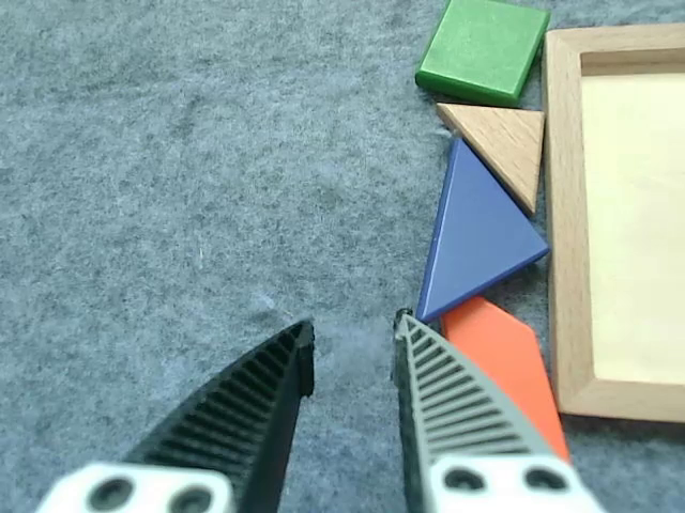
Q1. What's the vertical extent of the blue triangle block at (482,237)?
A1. 18 mm

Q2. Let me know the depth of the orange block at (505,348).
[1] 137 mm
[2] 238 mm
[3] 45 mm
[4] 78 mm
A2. 1

